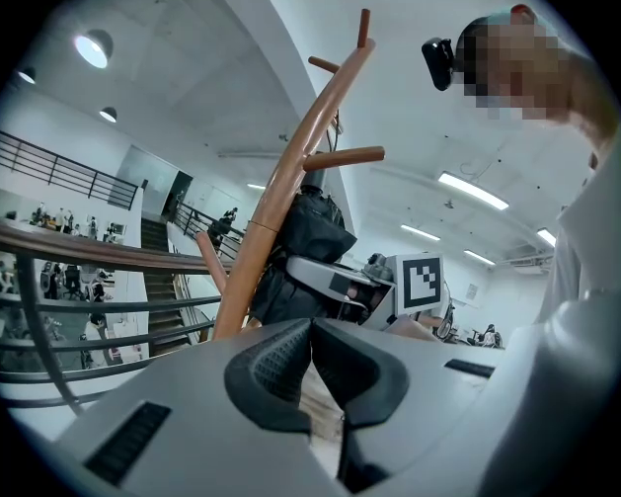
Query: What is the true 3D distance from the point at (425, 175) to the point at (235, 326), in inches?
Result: About 167.5 in.
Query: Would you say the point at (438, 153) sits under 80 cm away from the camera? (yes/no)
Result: No.
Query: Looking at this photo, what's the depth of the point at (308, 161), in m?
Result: It's about 0.157 m away.
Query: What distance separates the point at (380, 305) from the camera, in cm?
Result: Its depth is about 14.5 cm.
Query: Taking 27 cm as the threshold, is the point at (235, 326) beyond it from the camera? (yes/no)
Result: No.
